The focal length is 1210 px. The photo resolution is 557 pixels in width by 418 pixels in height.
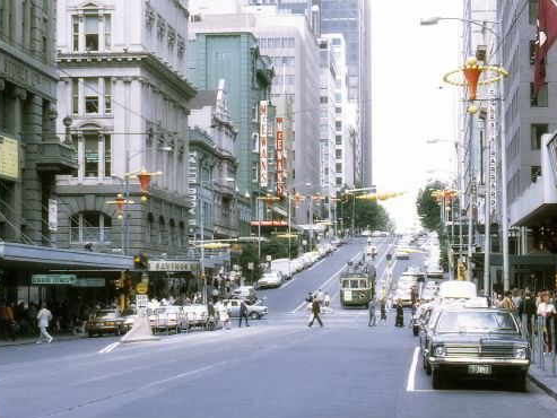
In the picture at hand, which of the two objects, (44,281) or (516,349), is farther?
(44,281)

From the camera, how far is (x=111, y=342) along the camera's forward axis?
46.3 metres

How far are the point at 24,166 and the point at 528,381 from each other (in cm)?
4291

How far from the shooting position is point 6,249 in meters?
45.9

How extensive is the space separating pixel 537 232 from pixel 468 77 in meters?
9.29

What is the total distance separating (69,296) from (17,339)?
1945cm

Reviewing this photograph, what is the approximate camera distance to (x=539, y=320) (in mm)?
28663

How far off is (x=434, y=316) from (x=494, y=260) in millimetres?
40869

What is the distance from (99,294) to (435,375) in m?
54.7

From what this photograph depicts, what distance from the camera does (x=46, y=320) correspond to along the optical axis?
50.2m

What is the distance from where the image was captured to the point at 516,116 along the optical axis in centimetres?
8027

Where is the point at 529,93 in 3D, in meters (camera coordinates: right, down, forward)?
(16.02, -7.40, 78.02)

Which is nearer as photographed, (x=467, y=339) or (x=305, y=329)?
(x=467, y=339)

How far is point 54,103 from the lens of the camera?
67.0 m

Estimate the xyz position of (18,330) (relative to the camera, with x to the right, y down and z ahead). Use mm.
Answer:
(-11803, 5519, 54762)

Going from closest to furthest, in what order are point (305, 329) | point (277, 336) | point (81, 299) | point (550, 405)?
point (550, 405), point (277, 336), point (305, 329), point (81, 299)

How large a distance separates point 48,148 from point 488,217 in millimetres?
25471

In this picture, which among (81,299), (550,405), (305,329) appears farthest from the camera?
(81,299)

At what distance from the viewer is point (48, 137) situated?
65.1 metres

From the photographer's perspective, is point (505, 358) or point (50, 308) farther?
point (50, 308)

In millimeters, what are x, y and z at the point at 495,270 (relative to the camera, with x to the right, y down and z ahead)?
(12066, 3427, 67917)

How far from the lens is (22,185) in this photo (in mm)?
63140

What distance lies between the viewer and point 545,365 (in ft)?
93.1
